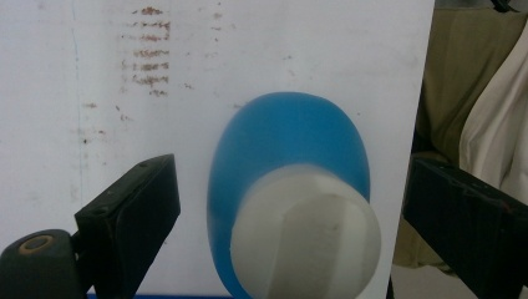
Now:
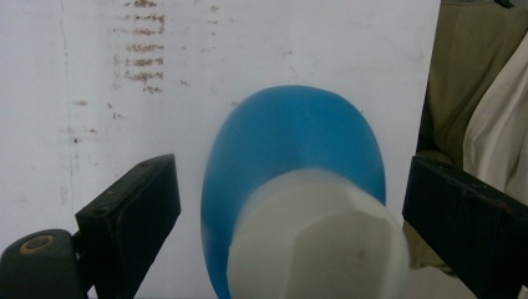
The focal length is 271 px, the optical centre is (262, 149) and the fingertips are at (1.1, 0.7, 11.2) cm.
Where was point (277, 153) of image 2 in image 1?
[274, 151]
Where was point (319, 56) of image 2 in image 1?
[317, 61]
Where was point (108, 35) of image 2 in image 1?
[117, 41]
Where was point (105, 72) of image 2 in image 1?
[113, 76]
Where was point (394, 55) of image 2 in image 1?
[389, 60]
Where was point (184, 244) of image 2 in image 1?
[188, 242]
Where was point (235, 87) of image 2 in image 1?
[238, 91]
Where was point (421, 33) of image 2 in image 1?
[415, 38]
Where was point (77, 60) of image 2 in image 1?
[87, 65]
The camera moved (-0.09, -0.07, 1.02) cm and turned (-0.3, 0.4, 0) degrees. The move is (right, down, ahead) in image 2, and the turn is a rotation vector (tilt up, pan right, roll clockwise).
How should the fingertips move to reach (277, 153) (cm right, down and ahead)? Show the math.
Same point in image 1: (274, 151)
Lens distortion: small
With the camera's turn undone = (274, 151) rotated by (0.3, -0.4, 0) degrees = (272, 150)
Disparity in x = 272 - 277 = -5 px, too small to triangulate
Estimated depth ≈ 8.0 cm
Right of the camera = (x - centre x) × depth / focal length = (277 - 262) × 8.0 / 271 = 0.4 cm
Down from the camera = (y - centre y) × depth / focal length = (153 - 149) × 8.0 / 271 = 0.1 cm
Offset = (right, down, depth) - fingertips = (0.4, 0.1, 8.0) - (1.1, 0.7, 11.2) = (-0.7, -0.6, -3.2) cm
Would closing now pinch that exact spot? maybe
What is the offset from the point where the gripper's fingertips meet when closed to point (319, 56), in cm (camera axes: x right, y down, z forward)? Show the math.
Same point in image 1: (317, 61)
Lens distortion: small
With the camera's turn undone = (317, 61) rotated by (0.3, -0.4, 0) degrees = (315, 60)
Disparity in x = 315 - 319 = -4 px, too small to triangulate
Estimated depth ≈ 22.2 cm
Right of the camera = (x - centre x) × depth / focal length = (319 - 262) × 22.2 / 271 = 4.7 cm
Down from the camera = (y - centre y) × depth / focal length = (56 - 149) × 22.2 / 271 = -7.6 cm
Offset = (right, down, depth) - fingertips = (4.7, -7.6, 22.2) - (1.1, 0.7, 11.2) = (3.6, -8.3, 11.0) cm
Would closing now pinch that exact spot? no
